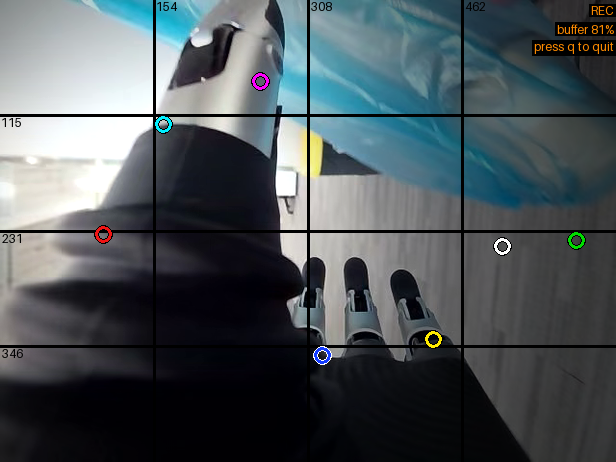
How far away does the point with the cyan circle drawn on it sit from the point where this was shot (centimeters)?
around 7.1 centimeters
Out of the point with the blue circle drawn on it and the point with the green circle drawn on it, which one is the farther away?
the point with the green circle drawn on it
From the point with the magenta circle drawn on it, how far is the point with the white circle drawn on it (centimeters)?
around 86.6 centimeters
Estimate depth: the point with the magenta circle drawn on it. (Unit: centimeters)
around 8.0 centimeters
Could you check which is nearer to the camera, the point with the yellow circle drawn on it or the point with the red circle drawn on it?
the point with the red circle drawn on it
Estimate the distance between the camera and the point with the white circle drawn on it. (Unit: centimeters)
around 75.4 centimeters
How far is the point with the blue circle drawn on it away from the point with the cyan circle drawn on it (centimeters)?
around 6.8 centimeters
